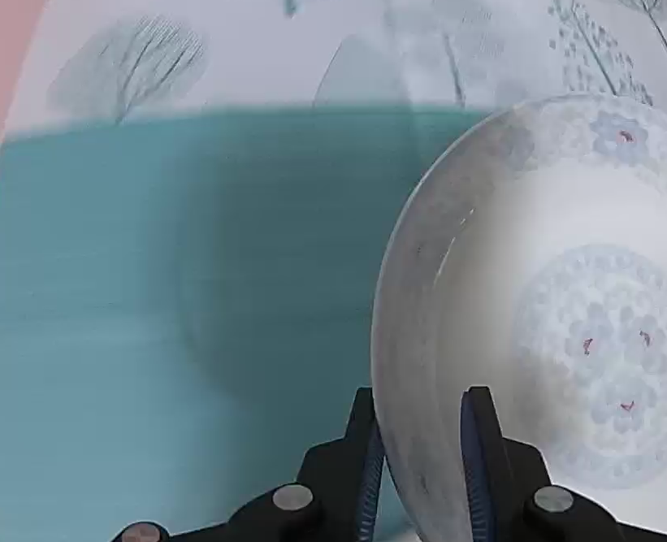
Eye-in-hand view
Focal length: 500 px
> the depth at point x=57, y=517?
0.186 m
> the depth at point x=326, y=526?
0.075 m
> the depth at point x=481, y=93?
0.281 m
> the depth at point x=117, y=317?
0.218 m
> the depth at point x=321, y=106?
0.265 m
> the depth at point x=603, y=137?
0.152 m
